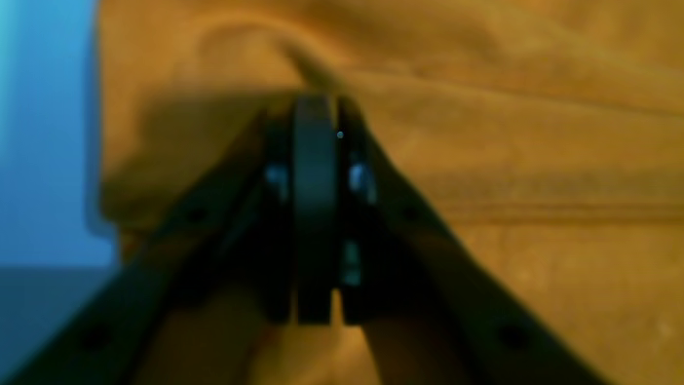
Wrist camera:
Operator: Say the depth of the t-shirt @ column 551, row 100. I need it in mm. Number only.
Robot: 145
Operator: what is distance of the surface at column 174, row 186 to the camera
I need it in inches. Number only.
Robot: 5
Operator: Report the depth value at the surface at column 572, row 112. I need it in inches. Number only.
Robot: 6
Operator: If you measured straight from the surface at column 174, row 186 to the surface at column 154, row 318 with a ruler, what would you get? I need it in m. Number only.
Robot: 0.07
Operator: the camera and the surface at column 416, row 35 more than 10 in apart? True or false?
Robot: False.
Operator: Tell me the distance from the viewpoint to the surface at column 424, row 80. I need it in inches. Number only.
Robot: 6
